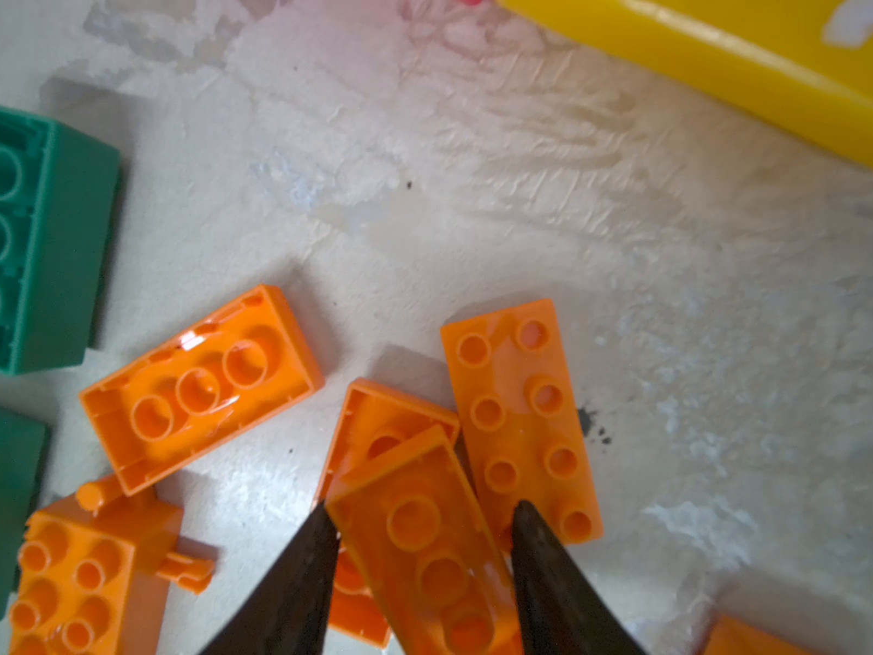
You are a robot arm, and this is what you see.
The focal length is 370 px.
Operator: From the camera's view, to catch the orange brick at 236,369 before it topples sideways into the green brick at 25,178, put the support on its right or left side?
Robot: Left.
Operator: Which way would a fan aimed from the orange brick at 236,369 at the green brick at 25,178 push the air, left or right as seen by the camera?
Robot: Left.
